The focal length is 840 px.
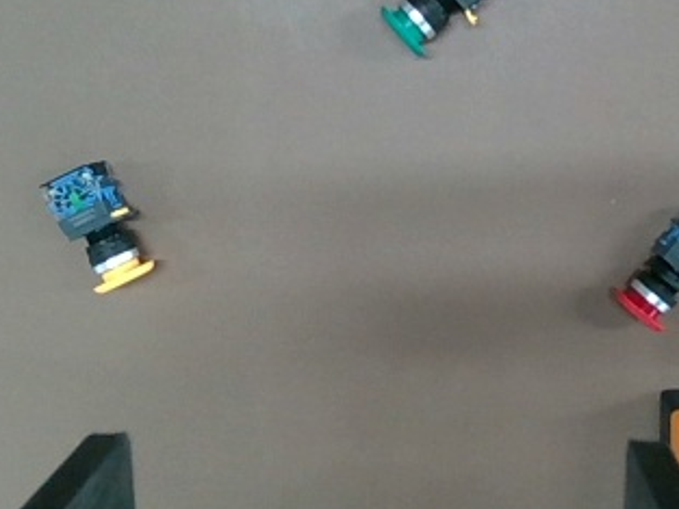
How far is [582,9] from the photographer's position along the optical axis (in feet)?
1.615

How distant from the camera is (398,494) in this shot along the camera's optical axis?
591 mm

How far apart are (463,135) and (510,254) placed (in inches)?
3.28

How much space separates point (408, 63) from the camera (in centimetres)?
51.6

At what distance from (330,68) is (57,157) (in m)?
0.188

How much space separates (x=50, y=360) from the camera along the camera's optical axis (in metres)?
0.601

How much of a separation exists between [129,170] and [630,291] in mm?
329

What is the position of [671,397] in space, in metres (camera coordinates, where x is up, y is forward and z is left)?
(-0.094, 0.543, -0.218)

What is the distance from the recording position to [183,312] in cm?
57.9

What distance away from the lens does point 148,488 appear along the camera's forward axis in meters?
0.615

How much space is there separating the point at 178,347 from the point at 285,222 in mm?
113

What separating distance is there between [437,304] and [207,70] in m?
0.211

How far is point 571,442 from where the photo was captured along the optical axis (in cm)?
56.4

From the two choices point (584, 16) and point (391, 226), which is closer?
point (584, 16)

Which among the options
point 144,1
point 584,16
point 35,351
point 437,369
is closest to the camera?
point 584,16

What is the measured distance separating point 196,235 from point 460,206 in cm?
17.3

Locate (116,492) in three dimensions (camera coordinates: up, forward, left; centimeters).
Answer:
(-4.1, 15.6, 3.8)

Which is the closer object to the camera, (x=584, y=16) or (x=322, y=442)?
(x=584, y=16)

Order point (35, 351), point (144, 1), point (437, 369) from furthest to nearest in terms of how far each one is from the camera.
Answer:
1. point (35, 351)
2. point (437, 369)
3. point (144, 1)

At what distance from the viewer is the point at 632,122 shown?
1.657ft

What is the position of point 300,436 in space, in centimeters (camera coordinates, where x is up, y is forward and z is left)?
(-12.1, 58.9, 2.5)

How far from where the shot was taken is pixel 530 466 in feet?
1.878

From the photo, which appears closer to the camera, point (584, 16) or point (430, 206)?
point (584, 16)
